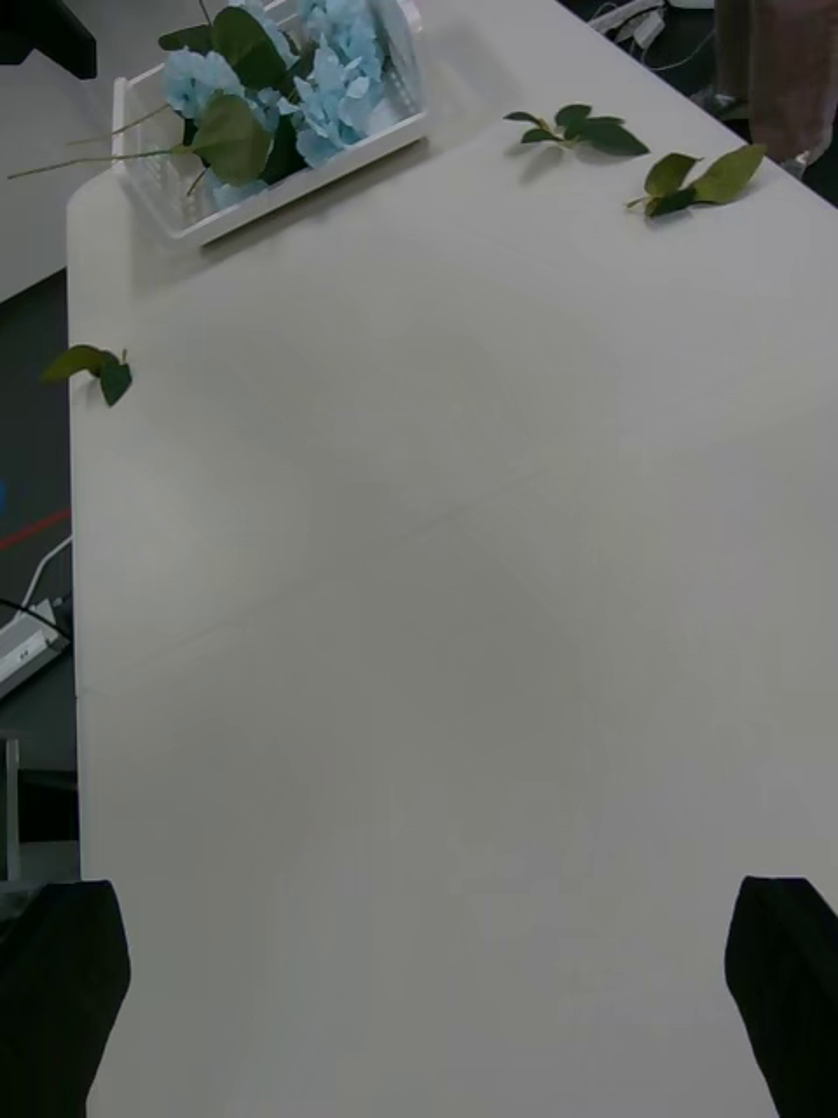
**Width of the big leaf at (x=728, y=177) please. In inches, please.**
~1.3 in

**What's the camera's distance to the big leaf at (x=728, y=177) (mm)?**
~584 mm

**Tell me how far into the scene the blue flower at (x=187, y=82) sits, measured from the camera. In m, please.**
~0.732 m

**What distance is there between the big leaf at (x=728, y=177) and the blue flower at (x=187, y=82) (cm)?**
~56.6 cm

